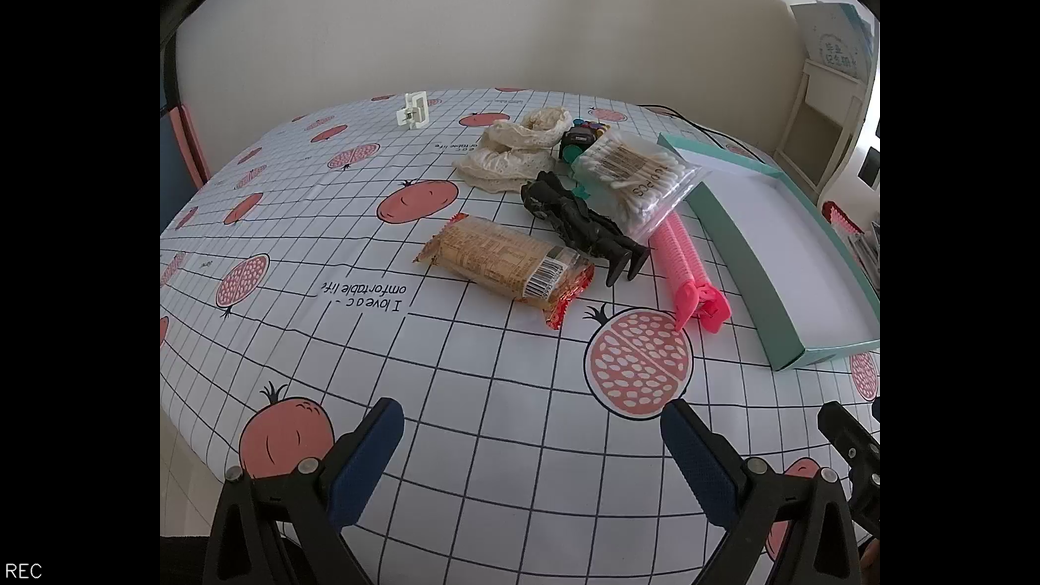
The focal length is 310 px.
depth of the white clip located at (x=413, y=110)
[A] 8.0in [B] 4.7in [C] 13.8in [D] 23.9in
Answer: C
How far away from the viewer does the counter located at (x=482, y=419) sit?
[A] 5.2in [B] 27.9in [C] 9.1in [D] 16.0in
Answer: A
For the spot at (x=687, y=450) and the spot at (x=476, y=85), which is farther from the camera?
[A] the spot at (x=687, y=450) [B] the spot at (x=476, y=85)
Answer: B
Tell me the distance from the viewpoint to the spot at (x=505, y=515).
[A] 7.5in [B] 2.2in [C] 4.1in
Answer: C
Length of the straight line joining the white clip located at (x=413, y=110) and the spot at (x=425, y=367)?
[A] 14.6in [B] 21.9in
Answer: A
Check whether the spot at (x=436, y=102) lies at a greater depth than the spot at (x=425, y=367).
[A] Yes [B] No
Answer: A
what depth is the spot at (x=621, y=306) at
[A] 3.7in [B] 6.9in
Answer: B
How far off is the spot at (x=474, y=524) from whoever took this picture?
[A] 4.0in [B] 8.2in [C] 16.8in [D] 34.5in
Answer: A
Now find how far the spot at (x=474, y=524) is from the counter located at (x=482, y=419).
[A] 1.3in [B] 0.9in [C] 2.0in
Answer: C
